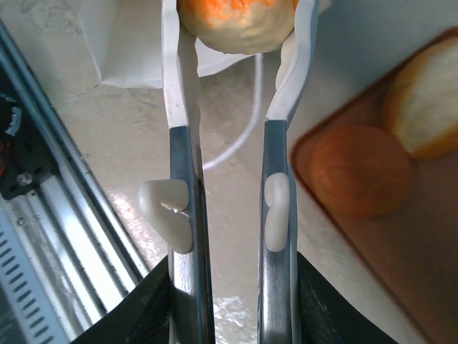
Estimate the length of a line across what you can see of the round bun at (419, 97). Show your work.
Physical size ≈ 10.5 cm
Opposite edges: (419, 54), (419, 158)
Size in the image = 158 - 54 = 104 px
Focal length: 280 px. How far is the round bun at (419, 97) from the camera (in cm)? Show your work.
Depth = focal length × physical size / size in the image = 280 × 10.5 / 104 = 28.3 cm
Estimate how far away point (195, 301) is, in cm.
7.5
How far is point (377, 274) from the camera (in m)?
0.27
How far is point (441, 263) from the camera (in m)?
0.27
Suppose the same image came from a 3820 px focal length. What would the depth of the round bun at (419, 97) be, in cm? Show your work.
Depth = focal length × physical size / size in the image = 3820 × 10.5 / 104 = 385.7 cm
